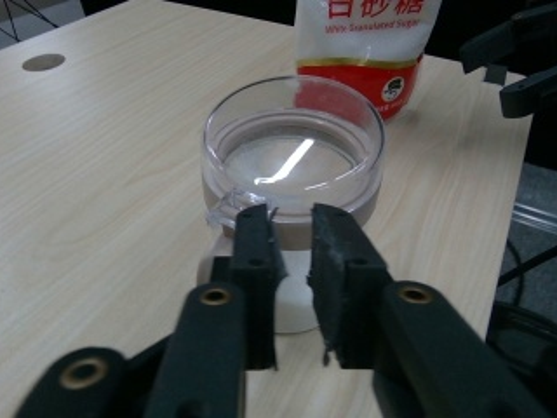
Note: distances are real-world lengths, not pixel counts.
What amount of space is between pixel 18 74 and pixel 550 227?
1.28 metres

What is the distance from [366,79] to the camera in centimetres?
30.9

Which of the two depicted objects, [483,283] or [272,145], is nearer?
[272,145]

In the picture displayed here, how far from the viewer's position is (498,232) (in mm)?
269

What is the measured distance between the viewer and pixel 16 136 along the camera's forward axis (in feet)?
1.08

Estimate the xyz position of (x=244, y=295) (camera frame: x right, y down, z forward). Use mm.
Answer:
(-7, 17, 73)

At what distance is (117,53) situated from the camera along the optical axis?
45.7 centimetres

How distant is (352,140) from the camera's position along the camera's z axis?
0.18m

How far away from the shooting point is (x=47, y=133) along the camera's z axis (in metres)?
0.33

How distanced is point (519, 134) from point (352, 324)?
13.90 inches

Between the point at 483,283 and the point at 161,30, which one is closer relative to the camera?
the point at 483,283

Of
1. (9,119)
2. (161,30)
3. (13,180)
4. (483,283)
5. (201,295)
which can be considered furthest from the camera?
(161,30)

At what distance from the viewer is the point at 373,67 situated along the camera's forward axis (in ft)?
1.00

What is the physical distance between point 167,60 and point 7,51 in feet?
0.68

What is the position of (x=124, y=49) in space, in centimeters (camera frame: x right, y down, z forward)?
(-19.5, -20.1, 46.6)

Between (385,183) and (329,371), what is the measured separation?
15.8 centimetres

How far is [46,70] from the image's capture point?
16.55 inches
